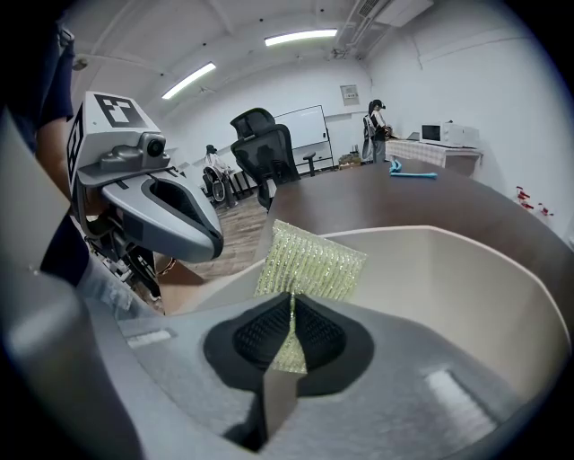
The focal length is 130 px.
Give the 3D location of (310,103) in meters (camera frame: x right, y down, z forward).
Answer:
(0.562, -3.262, 2.878)

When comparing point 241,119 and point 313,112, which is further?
point 313,112

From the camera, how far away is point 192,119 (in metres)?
2.93

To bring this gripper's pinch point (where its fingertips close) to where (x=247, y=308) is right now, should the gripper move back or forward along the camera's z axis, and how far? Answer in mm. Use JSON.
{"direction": "back", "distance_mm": 35}

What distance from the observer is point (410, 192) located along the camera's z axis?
1.061 ft

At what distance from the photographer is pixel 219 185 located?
10.337 ft

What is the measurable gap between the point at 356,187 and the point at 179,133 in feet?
17.26

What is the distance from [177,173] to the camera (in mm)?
130

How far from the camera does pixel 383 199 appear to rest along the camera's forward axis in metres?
0.34

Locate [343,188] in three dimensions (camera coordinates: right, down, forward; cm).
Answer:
(19.5, -14.1, 46.9)

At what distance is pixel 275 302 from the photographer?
0.269ft

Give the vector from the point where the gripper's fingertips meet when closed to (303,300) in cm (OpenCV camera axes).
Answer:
(1.7, -0.2, -1.9)

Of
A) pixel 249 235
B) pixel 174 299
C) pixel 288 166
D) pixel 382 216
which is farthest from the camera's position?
pixel 249 235

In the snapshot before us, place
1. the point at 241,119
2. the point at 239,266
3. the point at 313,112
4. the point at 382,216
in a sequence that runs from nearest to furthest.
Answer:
the point at 382,216
the point at 241,119
the point at 239,266
the point at 313,112

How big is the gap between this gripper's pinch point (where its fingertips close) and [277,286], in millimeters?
11

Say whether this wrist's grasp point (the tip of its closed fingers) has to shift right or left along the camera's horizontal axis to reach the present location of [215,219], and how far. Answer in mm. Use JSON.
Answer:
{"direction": "left", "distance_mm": 62}

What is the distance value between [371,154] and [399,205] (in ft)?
12.11

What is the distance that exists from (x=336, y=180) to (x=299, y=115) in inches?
140.16

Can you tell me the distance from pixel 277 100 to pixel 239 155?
3263mm

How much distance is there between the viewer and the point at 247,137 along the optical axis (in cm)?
89.2

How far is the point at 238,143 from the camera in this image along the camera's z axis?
951 millimetres

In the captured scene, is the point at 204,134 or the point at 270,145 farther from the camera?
the point at 204,134

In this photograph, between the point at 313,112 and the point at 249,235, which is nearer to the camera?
the point at 249,235

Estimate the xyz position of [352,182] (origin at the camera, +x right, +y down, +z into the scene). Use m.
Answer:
(0.246, -0.171, 0.490)

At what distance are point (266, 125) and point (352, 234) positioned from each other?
1.08m

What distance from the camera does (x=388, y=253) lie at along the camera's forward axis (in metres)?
0.12

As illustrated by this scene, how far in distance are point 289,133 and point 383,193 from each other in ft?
2.68
